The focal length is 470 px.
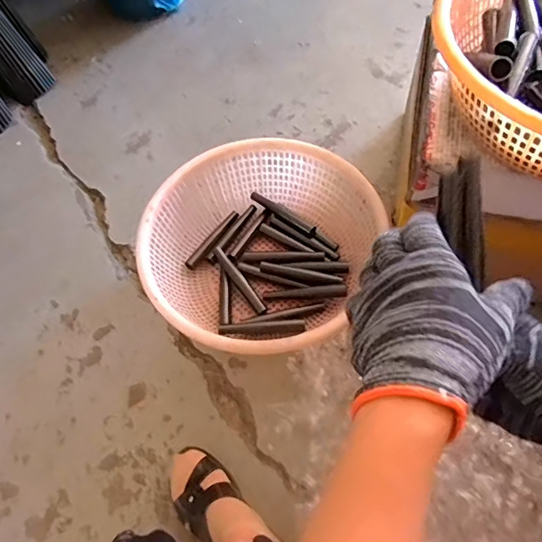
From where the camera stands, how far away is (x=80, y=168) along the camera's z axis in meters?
1.017

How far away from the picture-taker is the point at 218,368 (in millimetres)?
789

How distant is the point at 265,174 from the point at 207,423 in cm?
46.3

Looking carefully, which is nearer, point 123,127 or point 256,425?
point 256,425

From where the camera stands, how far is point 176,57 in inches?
46.77

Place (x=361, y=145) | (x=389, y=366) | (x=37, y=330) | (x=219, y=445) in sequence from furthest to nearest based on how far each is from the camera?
1. (x=361, y=145)
2. (x=37, y=330)
3. (x=219, y=445)
4. (x=389, y=366)

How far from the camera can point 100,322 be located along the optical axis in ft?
2.733

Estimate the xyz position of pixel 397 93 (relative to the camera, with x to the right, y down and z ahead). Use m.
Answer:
(0.291, -0.407, 1.074)

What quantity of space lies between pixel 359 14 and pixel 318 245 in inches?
28.64

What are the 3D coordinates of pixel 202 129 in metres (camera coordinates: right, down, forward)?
(-0.152, -0.317, 1.049)

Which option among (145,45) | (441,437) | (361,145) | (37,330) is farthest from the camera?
(145,45)

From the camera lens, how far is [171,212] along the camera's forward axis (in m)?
0.833

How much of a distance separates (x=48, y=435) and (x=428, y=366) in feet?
2.295

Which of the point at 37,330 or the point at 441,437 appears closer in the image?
the point at 441,437

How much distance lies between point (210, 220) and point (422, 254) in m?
0.673

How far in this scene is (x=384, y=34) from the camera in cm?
117.7

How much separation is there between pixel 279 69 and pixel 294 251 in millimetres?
534

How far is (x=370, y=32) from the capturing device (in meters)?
1.186

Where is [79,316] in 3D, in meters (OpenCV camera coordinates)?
(-0.343, 0.082, 0.840)

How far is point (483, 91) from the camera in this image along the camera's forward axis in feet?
1.562

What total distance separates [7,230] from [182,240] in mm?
371

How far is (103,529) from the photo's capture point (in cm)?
67.1

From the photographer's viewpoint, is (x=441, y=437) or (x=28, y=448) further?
(x=28, y=448)
